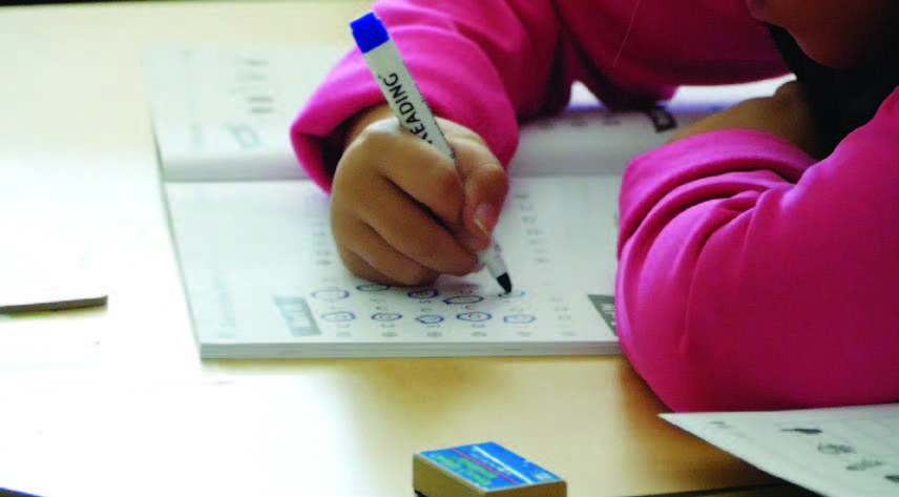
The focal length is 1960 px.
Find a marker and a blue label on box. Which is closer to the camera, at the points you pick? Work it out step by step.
Marker: pixel (411, 109), depth ≈ 85.6 cm
Blue label on box: pixel (489, 466), depth ≈ 68.2 cm
Comparison: 68.2 < 85.6
Closer: blue label on box
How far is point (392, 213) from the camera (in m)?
0.861
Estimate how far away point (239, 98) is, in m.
1.114
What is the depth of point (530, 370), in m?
0.794
